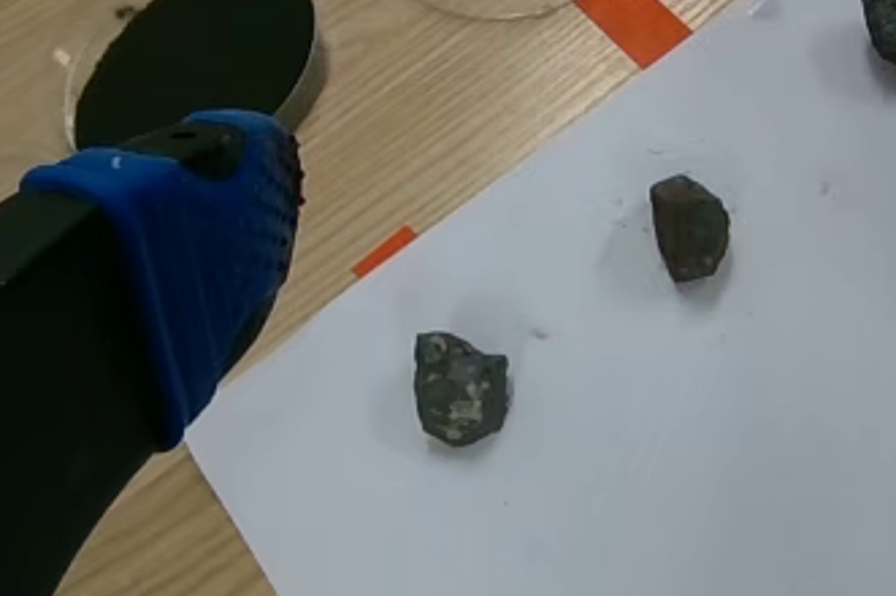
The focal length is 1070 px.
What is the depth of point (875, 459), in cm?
25.6
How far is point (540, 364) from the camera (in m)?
0.277
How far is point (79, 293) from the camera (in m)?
0.084
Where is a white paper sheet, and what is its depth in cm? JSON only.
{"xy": [859, 516], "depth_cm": 25.1}
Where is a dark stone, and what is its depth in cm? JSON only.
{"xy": [461, 383], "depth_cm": 25.8}
